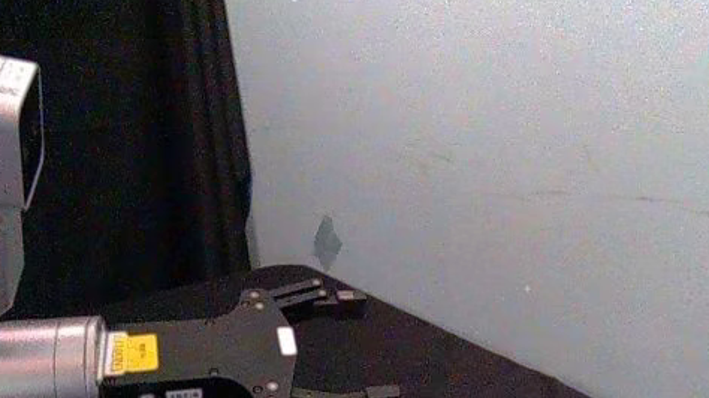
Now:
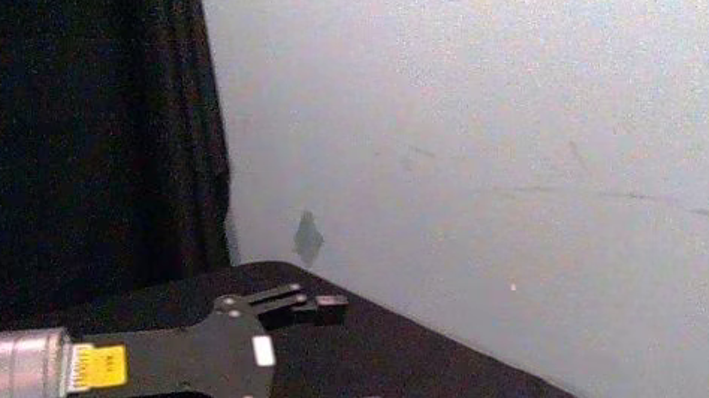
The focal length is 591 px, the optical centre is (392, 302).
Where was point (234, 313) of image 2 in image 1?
[258, 306]
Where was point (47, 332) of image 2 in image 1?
[85, 320]
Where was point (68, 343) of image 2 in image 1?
[104, 330]
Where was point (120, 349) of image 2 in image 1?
[152, 337]
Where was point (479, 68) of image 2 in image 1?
[493, 75]
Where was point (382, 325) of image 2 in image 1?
[397, 325]
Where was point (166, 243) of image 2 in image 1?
[188, 245]
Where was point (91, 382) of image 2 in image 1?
[127, 366]
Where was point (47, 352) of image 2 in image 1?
[86, 338]
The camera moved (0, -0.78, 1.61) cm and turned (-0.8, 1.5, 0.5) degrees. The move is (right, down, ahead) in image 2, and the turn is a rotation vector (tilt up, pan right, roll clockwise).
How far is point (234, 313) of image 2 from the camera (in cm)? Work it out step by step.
In image 1: (258, 306)
Lens distortion: small
With the camera's turn undone = (258, 306) rotated by (0.8, -1.5, -0.5) degrees = (242, 299)
Parallax in y = 299 − 313 = -14 px
Pixels from centre = 299 − 302 = -3 px
Depth = (focal length × move down − pixels from centre × move ahead) ÷ parallax = (591 × (-0.78) − (-3) × 1.61) ÷ (-14) = (-460.98 − (-4.83)) ÷ (-14) = -456.15 ÷ (-14) = 32.6 cm
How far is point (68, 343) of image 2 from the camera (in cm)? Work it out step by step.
In image 1: (104, 330)
Lens distortion: small
With the camera's turn undone = (104, 330) rotated by (0.8, -1.5, -0.5) degrees = (85, 325)
Parallax in y = 325 − 343 = -18 px
Pixels from centre = 325 − 302 = 23 px
Depth = (focal length × move down − pixels from centre × move ahead) ÷ parallax = (591 × (-0.78) − 23 × 1.61) ÷ (-18) = (-460.98 − 37.03) ÷ (-18) = -498.01 ÷ (-18) = 27.7 cm
